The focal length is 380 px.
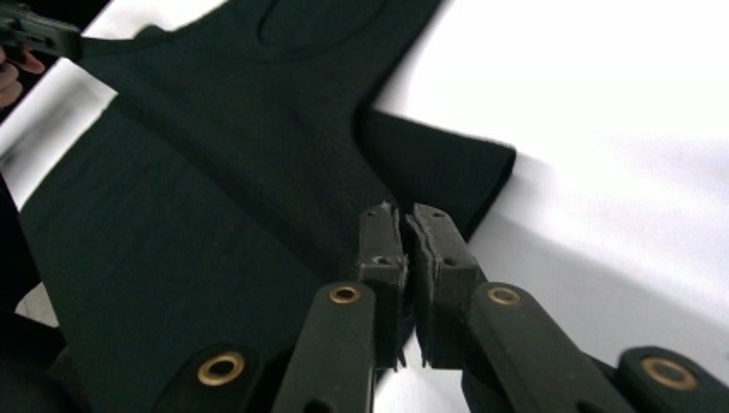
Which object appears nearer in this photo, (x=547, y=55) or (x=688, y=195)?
(x=688, y=195)

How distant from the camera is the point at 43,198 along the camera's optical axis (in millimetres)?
334

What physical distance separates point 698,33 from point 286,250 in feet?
0.62

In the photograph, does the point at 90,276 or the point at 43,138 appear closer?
the point at 90,276

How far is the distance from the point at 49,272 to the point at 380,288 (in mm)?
308

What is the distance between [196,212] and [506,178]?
0.589 ft

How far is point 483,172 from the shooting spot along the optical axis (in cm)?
14.6

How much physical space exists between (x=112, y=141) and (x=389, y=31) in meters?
0.26

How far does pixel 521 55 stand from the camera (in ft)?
0.56

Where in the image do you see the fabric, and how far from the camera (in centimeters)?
[214,172], 23.5 centimeters

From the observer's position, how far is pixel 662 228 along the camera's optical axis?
0.390ft

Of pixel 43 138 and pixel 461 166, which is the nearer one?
pixel 461 166

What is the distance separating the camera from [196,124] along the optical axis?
0.26 m

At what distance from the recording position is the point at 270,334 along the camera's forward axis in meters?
0.17

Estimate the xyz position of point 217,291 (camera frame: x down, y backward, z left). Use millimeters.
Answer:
(44, -192, 75)

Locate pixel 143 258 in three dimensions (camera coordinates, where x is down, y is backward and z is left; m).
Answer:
(0.033, -0.232, 0.138)

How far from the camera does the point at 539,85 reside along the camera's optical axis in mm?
160

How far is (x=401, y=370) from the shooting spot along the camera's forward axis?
0.445ft
